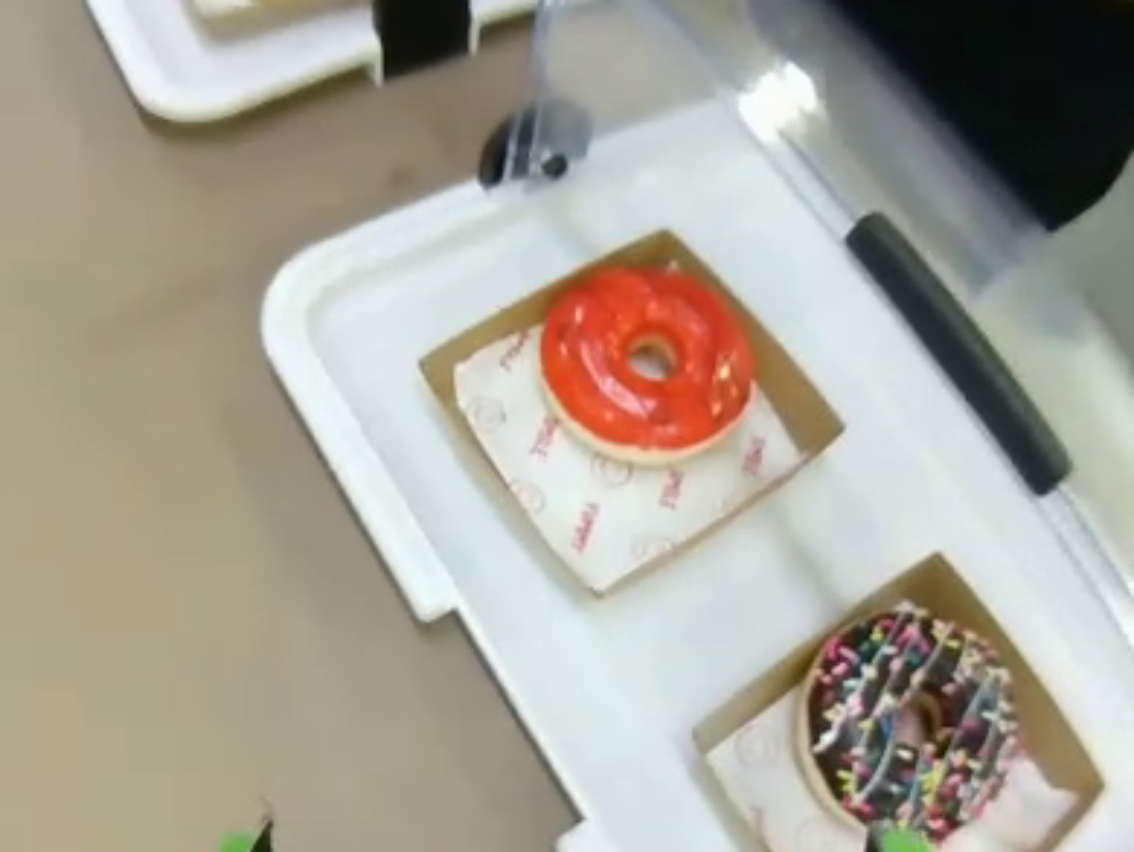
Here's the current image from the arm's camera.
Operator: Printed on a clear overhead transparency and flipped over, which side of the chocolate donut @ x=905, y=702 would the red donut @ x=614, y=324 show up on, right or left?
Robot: right
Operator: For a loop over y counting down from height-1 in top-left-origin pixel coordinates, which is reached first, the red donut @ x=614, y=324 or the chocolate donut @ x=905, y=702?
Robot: the chocolate donut
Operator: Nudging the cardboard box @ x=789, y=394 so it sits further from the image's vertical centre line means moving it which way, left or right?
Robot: right
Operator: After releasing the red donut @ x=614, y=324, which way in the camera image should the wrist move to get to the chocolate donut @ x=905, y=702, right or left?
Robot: right
